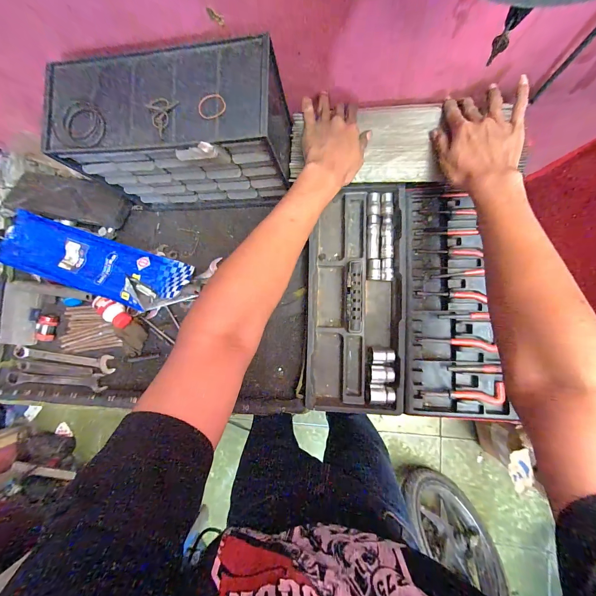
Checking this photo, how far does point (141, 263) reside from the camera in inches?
20.83

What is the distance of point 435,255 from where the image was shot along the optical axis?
0.482 metres

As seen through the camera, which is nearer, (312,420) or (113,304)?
(113,304)

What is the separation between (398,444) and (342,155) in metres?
1.194

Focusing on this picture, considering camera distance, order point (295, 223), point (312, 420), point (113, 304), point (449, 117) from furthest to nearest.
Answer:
point (312, 420), point (113, 304), point (449, 117), point (295, 223)

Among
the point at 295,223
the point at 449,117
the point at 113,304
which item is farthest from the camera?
the point at 113,304

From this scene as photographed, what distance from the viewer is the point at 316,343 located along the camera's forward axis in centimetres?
51.3

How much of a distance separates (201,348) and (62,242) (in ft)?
1.580

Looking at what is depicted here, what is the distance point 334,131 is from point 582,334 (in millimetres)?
357

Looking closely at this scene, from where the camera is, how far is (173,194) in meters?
0.498

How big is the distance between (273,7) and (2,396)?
0.817 metres

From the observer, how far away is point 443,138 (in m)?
0.402

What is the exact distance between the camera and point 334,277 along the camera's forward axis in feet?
1.690

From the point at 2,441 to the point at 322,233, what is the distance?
1.884m

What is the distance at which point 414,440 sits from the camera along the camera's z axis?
45.98 inches

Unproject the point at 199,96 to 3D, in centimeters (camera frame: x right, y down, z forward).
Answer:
(-11.5, -23.7, 33.0)

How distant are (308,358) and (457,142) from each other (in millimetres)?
383

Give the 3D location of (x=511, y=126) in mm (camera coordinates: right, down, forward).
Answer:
(275, -222, 364)

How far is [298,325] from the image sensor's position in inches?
20.71

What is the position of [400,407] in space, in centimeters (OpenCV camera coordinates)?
(16.6, 17.7, 45.7)

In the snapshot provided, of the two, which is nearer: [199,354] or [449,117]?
[199,354]

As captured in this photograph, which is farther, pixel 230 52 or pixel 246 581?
pixel 230 52

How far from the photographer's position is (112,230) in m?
0.557
